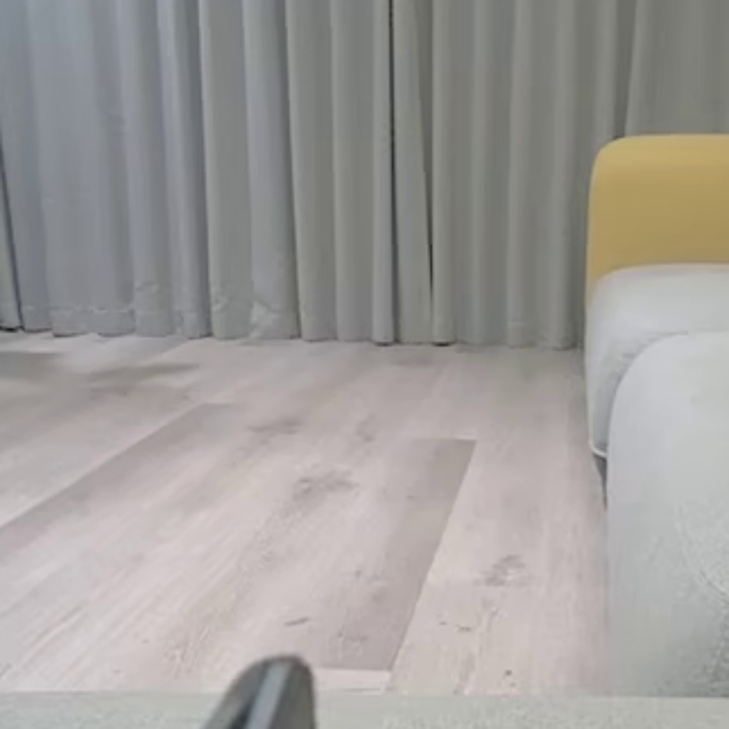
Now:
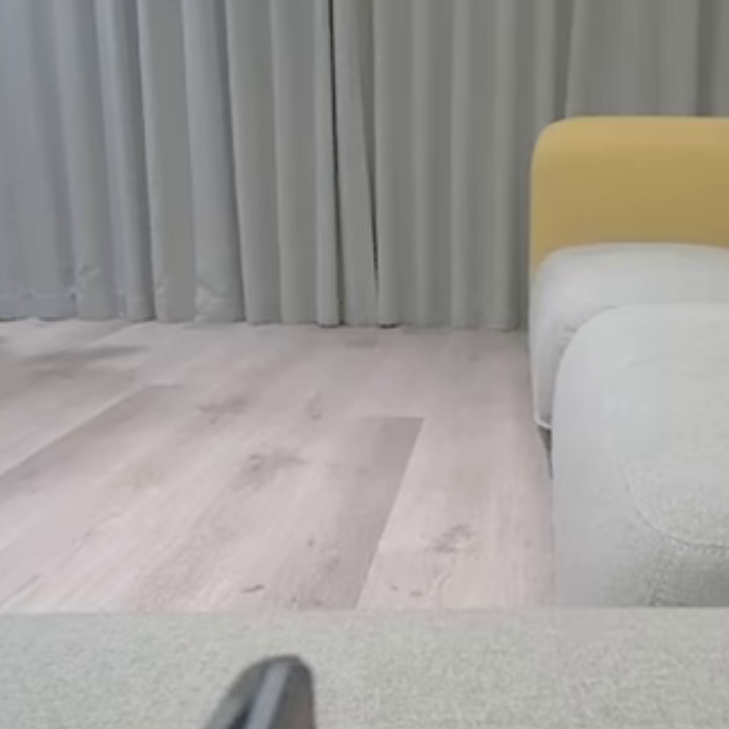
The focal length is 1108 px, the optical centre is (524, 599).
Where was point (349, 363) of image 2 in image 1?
[403, 382]
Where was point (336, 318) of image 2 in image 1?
[390, 335]
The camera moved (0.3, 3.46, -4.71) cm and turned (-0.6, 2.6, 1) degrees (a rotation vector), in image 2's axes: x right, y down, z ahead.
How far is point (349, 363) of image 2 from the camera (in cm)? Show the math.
In image 1: (403, 382)
Lens distortion: small
Without the rotation = (403, 382) rotated by (0.6, -2.6, -1) degrees = (348, 371)
Shift in y = 371 − 363 = 8 px, too small to triangulate
Estimated depth ≈ 305.0 cm
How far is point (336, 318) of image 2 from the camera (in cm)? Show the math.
In image 1: (390, 335)
Lens distortion: small
Without the rotation = (390, 335) rotated by (0.6, -2.6, -1) degrees = (334, 324)
Shift in y = 324 − 318 = 6 px, too small to triangulate
Estimated depth ≈ 368.3 cm
